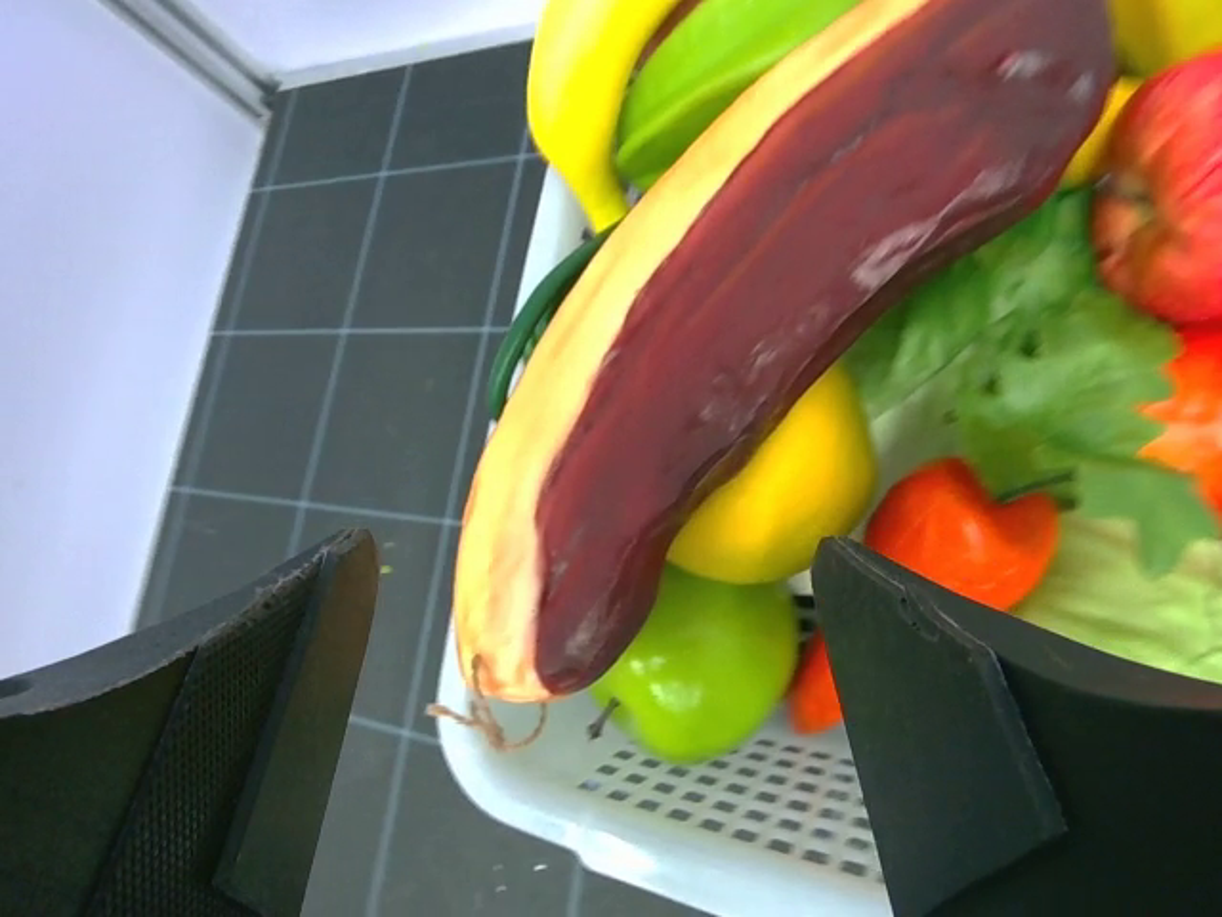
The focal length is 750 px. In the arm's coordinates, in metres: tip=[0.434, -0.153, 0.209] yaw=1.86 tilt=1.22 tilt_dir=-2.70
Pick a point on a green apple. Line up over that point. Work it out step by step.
Green apple: pixel (701, 677)
Going straight down, the gripper lands at: (662, 585)
Gap right in the image ≈ -0.004 m
Gap up in the image ≈ -0.021 m
Image right, in the arm's axes = (cos(yaw), sin(yaw)) = (cos(1.86), sin(1.86)) = (-0.285, 0.958)
Image up, in the arm's axes = (-sin(yaw), cos(yaw)) = (-0.958, -0.285)
Move = gap right × image right + gap up × image up = -0.004 × (-0.285, 0.958) + (-0.021) × (-0.958, -0.285) = (0.021, 0.002) m
New position = tip + move = (0.434, -0.153) + (0.021, 0.002) = (0.455, -0.151) m
Distance to move = √(0.021² + 0.002²) = 0.021 m
Already lined up (within 0.02 m)? 0.021 ≥ 0.02, so no
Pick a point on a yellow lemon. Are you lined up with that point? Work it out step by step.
Yellow lemon: pixel (804, 488)
Going straight down, the gripper lands at: (662, 585)
Gap right in the image ≈ 0.035 m
Gap up in the image ≈ 0.024 m
Image right, in the arm's axes = (cos(yaw), sin(yaw)) = (cos(1.86), sin(1.86)) = (-0.285, 0.958)
Image up, in the arm's axes = (-sin(yaw), cos(yaw)) = (-0.958, -0.285)
Move = gap right × image right + gap up × image up = 0.035 × (-0.285, 0.958) + 0.024 × (-0.958, -0.285) = (-0.033, 0.027) m
New position = tip + move = (0.434, -0.153) + (-0.033, 0.027) = (0.401, -0.126) m
Distance to move = √((-0.033)² + 0.027²) = 0.043 m
Lined up (within 0.02 m)? 0.043 ≥ 0.02, so no
